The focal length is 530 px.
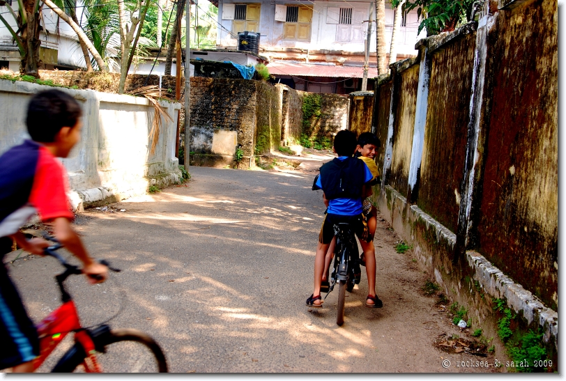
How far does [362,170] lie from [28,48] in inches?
313

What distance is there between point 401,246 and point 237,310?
10.7ft

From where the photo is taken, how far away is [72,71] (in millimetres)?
18609

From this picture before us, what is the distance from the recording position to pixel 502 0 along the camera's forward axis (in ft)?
14.1

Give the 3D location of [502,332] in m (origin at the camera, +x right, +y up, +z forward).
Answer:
(1.47, -0.95, 3.55)

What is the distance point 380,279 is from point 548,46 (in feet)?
10.1

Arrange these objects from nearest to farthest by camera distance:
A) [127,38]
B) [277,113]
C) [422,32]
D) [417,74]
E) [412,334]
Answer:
[412,334] → [417,74] → [127,38] → [277,113] → [422,32]

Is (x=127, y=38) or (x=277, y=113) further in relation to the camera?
(x=277, y=113)

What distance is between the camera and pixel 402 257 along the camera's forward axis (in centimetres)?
677

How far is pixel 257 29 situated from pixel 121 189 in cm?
2268

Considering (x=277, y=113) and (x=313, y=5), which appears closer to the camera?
(x=277, y=113)

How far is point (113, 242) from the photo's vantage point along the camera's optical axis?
661cm

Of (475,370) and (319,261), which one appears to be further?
(319,261)

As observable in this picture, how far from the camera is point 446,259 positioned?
519 centimetres

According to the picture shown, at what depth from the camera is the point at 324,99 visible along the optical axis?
25.2 m

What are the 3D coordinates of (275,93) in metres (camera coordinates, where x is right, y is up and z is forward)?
(-0.28, 3.71, 20.30)

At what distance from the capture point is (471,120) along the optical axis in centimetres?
477

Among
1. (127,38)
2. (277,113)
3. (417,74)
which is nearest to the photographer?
(417,74)

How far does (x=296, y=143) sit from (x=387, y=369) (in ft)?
68.4

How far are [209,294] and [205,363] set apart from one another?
1.43 meters

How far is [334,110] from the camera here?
25.0 m

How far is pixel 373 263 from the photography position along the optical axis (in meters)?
4.83

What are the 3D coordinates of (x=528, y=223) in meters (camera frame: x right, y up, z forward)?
(1.63, -0.22, 3.52)
